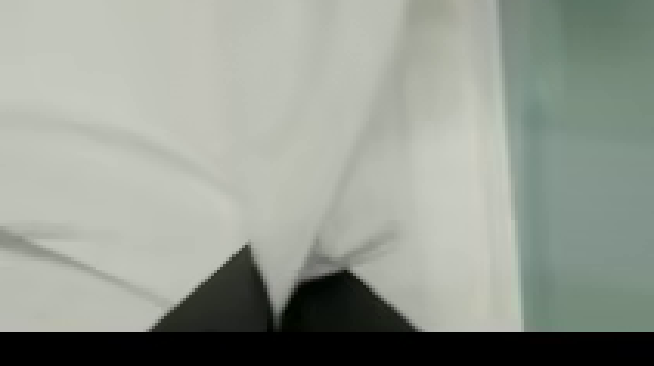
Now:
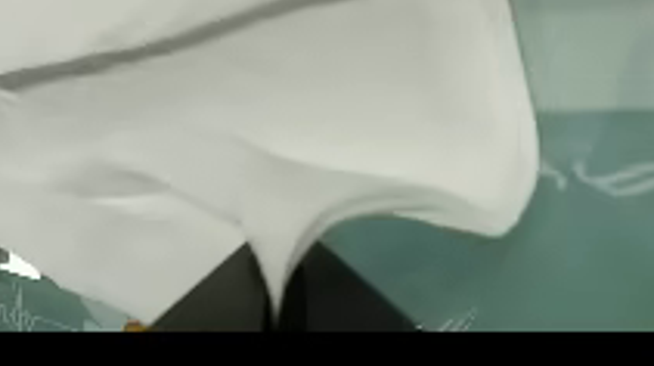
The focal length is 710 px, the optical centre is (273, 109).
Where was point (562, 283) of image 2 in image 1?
out of view
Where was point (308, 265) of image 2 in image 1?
on the gripper
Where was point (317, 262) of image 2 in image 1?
on the gripper
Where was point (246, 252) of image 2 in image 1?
on the gripper
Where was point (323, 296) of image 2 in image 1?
on the gripper
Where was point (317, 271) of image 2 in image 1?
on the gripper
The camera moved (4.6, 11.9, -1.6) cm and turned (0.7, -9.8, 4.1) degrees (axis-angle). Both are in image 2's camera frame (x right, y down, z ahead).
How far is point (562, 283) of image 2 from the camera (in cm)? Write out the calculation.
Match in image 1: out of view, so can't triangulate
Depth ≈ 23.6 cm
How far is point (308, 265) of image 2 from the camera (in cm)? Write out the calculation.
Match in image 1: it moves with the camera, so can't triangulate
Depth ≈ 16.5 cm
